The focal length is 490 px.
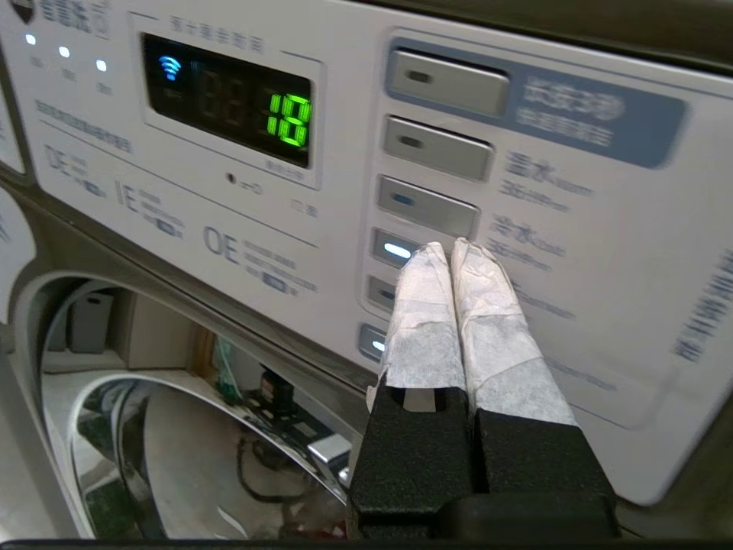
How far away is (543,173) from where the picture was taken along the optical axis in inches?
5.02

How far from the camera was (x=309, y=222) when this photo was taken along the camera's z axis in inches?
6.96

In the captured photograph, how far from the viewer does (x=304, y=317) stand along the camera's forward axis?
0.639 feet

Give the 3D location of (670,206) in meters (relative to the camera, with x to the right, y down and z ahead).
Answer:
(0.074, -0.017, 0.114)

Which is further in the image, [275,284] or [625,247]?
[275,284]

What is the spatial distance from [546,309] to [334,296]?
78mm

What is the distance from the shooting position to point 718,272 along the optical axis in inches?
4.32

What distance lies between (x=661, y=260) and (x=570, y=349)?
0.117 ft

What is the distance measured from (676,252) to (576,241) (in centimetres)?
2.4

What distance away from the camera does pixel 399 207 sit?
0.153m

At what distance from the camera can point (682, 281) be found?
0.113 m

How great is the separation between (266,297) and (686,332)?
5.87 inches

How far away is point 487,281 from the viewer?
122mm

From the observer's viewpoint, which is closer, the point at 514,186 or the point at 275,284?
the point at 514,186

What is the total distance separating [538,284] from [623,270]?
0.074ft

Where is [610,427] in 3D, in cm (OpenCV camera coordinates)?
(7.3, 4.6, 14.2)

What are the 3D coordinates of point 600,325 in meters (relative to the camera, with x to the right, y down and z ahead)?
(0.064, 0.014, 0.129)

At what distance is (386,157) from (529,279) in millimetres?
58

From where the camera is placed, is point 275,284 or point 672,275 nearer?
point 672,275

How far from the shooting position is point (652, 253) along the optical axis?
11.6cm

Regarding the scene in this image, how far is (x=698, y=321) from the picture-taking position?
116 mm
